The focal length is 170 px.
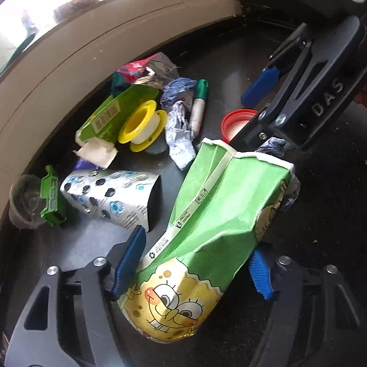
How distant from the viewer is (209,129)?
0.175 meters

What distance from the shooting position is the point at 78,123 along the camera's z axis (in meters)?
0.222

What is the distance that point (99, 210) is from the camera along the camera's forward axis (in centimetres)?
14.9

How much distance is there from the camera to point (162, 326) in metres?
0.061

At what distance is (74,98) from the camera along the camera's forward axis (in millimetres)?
206

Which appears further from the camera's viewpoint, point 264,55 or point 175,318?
point 264,55

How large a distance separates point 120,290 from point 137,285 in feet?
0.048

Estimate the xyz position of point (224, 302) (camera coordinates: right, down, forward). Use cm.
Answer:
(3.0, 8.9, 10.4)

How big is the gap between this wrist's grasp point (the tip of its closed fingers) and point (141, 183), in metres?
0.060

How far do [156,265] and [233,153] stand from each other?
7.8 centimetres

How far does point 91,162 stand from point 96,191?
39 mm

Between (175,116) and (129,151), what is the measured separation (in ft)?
0.219

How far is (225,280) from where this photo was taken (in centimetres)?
7.7

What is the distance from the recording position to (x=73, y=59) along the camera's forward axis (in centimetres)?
16.4

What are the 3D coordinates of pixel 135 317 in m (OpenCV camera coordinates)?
(-0.026, 0.069, 0.068)

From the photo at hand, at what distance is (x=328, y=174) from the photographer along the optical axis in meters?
0.123

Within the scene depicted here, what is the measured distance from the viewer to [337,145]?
13.1 cm

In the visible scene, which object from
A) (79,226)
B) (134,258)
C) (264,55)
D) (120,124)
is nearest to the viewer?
(134,258)

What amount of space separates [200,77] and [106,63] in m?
0.156

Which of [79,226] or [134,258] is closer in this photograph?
[134,258]

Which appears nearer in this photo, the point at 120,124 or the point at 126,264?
the point at 126,264

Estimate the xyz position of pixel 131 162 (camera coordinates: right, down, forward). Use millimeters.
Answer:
(-56, -22, 180)

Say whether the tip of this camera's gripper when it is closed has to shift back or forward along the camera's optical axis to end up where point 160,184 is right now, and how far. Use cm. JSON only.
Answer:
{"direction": "forward", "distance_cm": 2.9}

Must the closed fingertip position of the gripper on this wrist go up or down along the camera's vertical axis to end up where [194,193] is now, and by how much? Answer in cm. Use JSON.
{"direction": "up", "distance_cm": 2.9}

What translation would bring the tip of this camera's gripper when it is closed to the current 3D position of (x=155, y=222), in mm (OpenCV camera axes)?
(-29, -1, 14)

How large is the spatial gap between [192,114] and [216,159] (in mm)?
93

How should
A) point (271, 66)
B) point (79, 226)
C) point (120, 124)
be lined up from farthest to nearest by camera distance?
point (120, 124) → point (79, 226) → point (271, 66)
